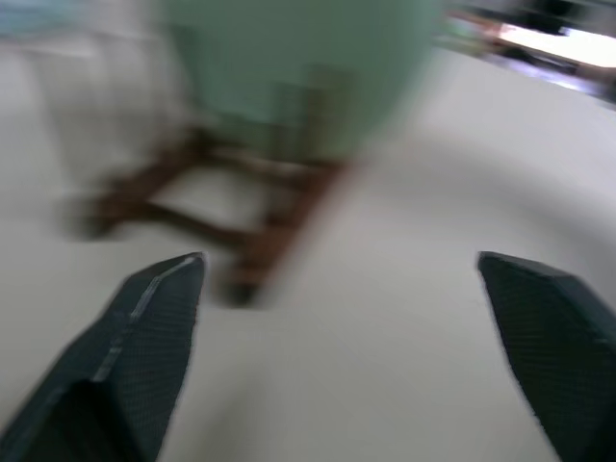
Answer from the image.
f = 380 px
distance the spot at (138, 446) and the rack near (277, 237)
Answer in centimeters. 15.3 centimeters.
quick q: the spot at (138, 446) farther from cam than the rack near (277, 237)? No.
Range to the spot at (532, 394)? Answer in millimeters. 79 millimeters.
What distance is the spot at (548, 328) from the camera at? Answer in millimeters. 73 millimeters.
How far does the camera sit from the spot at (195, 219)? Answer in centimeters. 23.4 centimeters.
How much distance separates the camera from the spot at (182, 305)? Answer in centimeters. 8.6 centimeters.
